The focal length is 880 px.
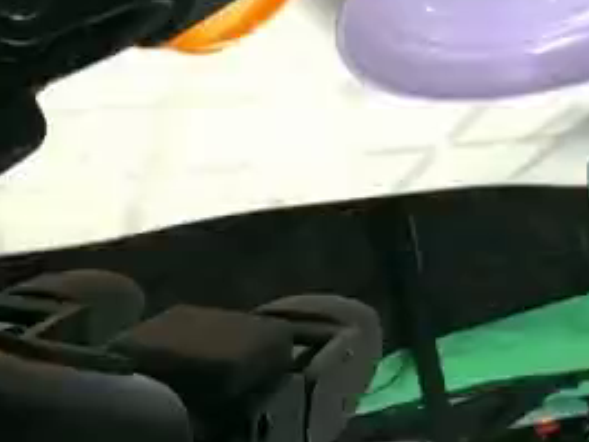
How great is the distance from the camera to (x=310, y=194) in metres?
0.574

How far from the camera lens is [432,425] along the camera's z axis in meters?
0.814

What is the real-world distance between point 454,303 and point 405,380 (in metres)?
0.090

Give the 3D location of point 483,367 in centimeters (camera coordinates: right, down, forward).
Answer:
(19.4, 15.2, 94.0)

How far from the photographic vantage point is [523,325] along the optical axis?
89.0 cm

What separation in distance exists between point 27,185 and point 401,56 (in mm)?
221

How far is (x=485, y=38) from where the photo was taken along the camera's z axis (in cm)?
38.0

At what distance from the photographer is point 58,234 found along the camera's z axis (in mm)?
567

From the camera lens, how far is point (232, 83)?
395 millimetres

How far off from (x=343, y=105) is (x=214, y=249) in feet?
1.375

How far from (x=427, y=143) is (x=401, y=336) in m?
0.363

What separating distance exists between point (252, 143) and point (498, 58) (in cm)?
14.1

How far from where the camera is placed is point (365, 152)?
51.4cm

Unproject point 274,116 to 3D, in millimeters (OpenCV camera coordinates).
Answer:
(-11, -53, 442)

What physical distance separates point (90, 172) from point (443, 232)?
0.502 meters

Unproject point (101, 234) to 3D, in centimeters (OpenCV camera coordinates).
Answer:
(-13.1, 0.9, 58.1)

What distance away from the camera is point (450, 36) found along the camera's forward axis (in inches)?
14.65

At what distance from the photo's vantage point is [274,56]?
376 mm
